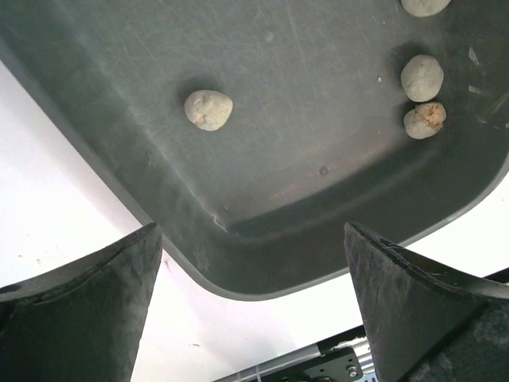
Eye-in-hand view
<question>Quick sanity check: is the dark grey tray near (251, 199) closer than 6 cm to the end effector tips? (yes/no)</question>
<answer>no</answer>
